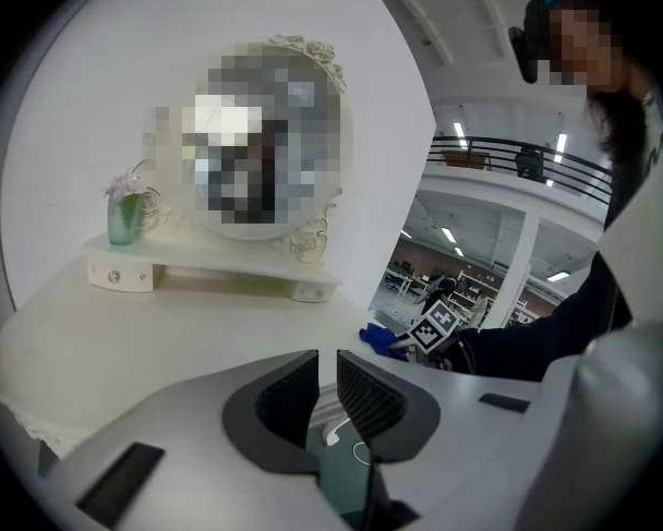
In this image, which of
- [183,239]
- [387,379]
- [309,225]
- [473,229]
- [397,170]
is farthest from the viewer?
[473,229]

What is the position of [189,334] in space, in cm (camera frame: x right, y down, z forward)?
(-26.4, 12.7, 23.6)

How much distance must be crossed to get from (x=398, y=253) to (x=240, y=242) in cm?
501.7

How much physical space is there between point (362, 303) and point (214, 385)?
1.02m

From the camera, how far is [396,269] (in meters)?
4.88

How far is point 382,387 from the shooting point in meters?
0.06

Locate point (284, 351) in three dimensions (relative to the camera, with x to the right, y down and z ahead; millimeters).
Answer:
(-99, 179, 311)

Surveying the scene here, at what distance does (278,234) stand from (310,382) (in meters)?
0.48

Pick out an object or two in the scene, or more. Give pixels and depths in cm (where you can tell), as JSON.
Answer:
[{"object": "tabletop", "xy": [151, 328]}, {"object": "cloth", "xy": [380, 337], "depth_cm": 42.5}]

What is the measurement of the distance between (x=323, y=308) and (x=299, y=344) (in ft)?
0.71

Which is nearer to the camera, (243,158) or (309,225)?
(243,158)

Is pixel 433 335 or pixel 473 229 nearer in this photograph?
pixel 433 335

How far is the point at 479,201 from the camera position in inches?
74.59

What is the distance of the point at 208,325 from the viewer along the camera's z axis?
280 millimetres

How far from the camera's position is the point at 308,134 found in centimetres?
46.5

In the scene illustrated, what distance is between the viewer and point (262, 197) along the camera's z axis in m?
0.47

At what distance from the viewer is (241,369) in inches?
2.85

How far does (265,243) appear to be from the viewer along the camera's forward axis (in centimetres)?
50.2
